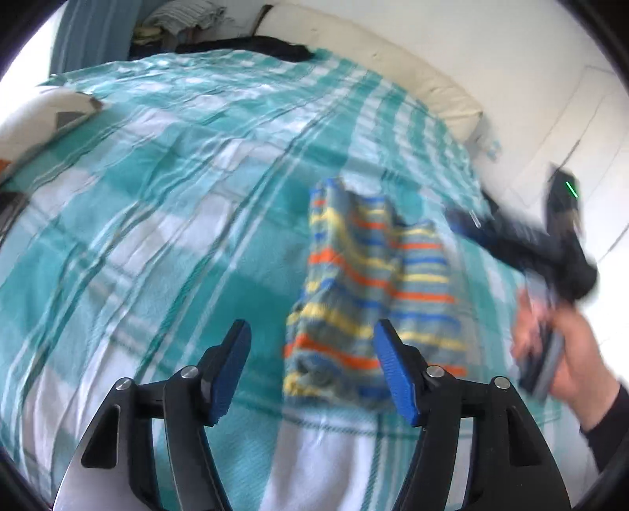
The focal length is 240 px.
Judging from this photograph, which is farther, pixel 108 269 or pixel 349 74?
pixel 349 74

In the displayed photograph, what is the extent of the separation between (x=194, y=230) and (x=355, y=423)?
20.0 centimetres

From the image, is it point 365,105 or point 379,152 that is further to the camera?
point 365,105

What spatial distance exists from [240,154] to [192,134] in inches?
3.08

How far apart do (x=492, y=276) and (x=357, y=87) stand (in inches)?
45.12

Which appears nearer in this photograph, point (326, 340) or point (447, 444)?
point (447, 444)

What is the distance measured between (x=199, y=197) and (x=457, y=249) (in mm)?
405

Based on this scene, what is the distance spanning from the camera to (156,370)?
11.7cm

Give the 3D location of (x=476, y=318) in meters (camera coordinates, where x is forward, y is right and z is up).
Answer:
(0.281, 0.236, -0.083)

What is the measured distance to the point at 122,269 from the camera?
0.141 m

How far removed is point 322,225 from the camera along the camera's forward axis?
246 millimetres

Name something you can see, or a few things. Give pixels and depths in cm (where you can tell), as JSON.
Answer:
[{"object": "cream headboard cushion", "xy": [393, 67], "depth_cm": 107.2}, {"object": "striped garment", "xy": [370, 291], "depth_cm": 22.3}, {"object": "dark cloth", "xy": [275, 47]}]

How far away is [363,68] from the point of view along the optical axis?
1.089 metres

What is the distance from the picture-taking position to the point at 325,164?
363mm

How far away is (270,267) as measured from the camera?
20.5cm

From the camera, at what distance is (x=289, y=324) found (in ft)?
0.585

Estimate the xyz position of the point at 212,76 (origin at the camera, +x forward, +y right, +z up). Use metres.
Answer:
(0.540, -0.307, 0.568)

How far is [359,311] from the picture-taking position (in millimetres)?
207
